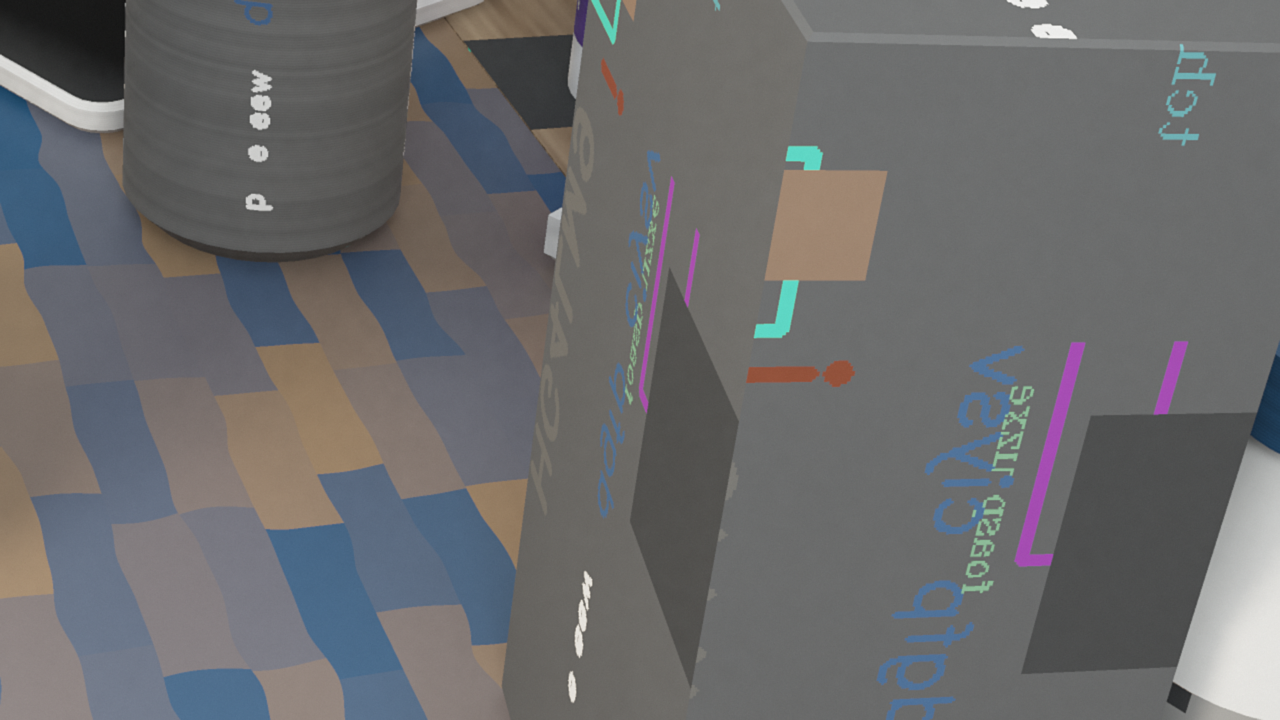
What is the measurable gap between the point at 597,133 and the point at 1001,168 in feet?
0.307

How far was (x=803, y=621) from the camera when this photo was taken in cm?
31.3

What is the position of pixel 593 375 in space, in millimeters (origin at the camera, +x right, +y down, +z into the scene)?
(-7, 2, 365)

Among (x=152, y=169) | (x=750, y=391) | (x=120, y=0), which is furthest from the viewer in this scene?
(x=120, y=0)

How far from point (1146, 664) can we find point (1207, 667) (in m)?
0.012

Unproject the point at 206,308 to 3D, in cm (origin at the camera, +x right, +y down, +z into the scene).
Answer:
(-9.4, -1.1, 53.1)

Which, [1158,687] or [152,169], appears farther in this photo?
[152,169]

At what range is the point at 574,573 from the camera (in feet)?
1.242

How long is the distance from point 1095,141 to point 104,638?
22.4 cm

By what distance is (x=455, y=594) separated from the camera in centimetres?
45.7

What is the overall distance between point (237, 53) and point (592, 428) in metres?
0.186

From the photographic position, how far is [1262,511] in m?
0.331

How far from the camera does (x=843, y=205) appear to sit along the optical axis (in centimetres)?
27.9

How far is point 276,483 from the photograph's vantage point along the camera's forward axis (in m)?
0.480

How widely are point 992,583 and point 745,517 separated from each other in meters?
0.037

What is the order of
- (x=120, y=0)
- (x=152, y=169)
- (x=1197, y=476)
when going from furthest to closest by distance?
(x=120, y=0)
(x=152, y=169)
(x=1197, y=476)

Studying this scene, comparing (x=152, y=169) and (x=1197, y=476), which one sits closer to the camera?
(x=1197, y=476)

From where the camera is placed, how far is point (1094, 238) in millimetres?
290

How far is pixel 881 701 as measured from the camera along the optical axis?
1.062 ft

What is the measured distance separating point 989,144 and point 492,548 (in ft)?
0.697

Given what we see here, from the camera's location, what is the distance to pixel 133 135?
544mm

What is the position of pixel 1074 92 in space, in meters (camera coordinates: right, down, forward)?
(0.049, -0.030, 0.278)

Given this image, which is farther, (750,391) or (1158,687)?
(1158,687)
